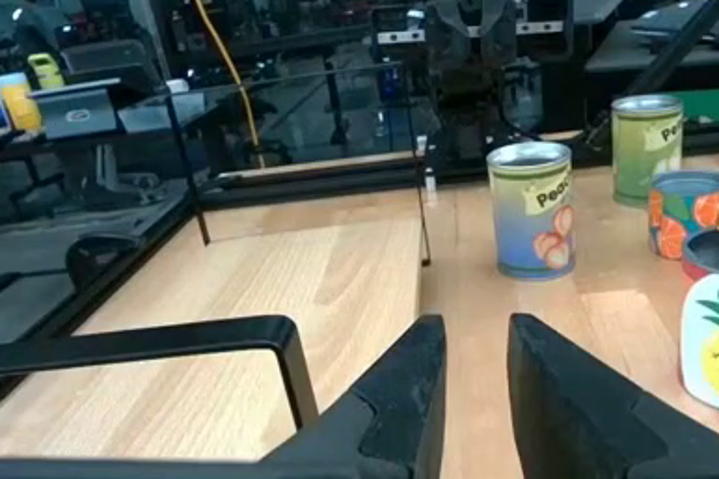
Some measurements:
Width across the can at [529, 166], please. Around 6.2 centimeters across.
Quick one: depth of the can at [529, 166]? It's 48.5 centimeters away.
The can at [529, 166] — how long is it? I make the can at [529, 166] about 11.3 centimeters.
